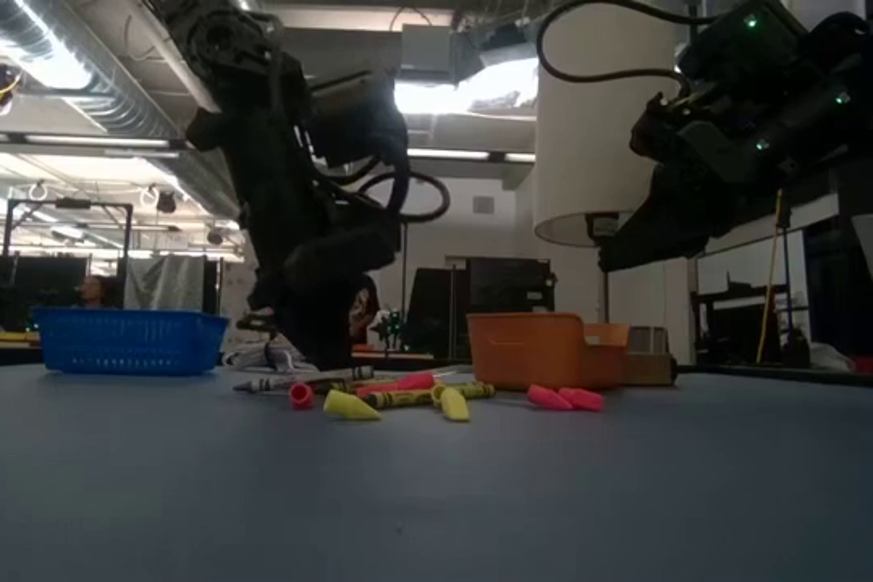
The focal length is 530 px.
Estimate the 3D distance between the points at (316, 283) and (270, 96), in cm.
18.6
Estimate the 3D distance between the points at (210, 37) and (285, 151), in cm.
8.9
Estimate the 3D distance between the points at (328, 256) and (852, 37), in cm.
40.0
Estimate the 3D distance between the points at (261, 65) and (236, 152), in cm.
6.0
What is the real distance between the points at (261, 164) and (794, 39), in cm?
40.2
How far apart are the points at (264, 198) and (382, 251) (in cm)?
10.1
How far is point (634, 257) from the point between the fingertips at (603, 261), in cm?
3.0
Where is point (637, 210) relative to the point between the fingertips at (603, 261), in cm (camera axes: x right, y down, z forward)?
1.4, -3.7, -3.1
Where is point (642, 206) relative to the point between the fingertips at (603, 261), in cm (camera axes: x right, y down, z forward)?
1.7, -4.0, -3.3
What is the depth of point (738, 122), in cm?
40.2
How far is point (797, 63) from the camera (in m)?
0.40
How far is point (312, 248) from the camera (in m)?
0.30
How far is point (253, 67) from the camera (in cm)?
35.7
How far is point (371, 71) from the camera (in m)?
0.39
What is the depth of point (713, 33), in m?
0.41
